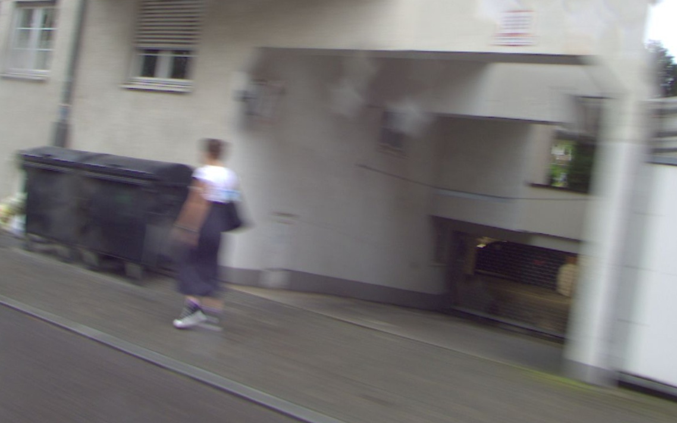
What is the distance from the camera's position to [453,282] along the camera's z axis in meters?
17.5

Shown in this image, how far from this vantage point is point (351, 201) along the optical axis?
11.1 meters

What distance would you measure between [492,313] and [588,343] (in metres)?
2.54

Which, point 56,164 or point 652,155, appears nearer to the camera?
point 652,155

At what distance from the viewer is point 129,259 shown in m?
6.90

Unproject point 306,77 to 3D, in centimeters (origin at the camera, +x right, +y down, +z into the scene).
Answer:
(-50, -204, 914)

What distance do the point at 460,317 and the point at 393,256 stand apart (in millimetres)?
3681

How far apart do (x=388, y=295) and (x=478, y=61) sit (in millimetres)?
7890

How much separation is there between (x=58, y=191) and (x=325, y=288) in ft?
16.5

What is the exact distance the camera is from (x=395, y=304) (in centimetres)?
1390

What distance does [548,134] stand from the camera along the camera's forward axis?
15473 mm

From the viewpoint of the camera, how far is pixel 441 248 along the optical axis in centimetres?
1709

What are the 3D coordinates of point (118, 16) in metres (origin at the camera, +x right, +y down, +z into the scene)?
(-3.40, -2.90, 8.74)

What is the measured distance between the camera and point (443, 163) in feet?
49.5

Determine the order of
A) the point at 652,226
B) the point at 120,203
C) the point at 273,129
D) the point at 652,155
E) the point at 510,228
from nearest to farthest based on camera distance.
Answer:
the point at 652,226 < the point at 652,155 < the point at 120,203 < the point at 273,129 < the point at 510,228

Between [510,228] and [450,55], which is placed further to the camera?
[510,228]

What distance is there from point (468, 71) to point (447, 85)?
0.42 meters

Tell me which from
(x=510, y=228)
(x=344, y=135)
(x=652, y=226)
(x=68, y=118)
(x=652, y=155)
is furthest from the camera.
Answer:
(x=510, y=228)

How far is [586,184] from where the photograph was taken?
53.5ft

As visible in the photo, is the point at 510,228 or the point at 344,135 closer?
the point at 344,135

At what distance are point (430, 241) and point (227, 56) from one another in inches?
359

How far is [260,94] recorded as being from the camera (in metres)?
8.14

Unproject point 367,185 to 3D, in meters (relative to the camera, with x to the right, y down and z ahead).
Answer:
(0.57, -0.50, 11.66)
